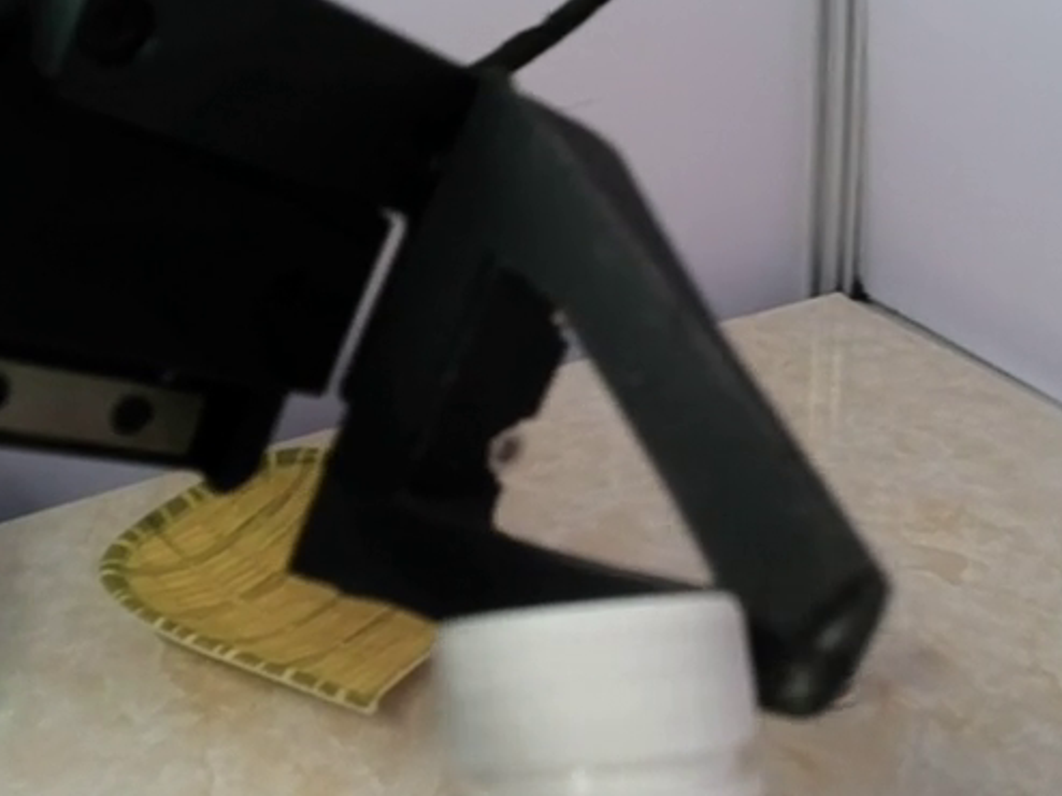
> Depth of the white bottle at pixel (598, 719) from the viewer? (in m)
Close to 0.074 metres.
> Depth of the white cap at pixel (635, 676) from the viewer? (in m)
Close to 0.075 metres.
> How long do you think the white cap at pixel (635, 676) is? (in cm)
2.3 centimetres or so.
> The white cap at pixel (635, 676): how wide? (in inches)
Something like 0.4 inches.
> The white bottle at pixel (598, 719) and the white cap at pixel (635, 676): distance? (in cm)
Roughly 0.4 centimetres.
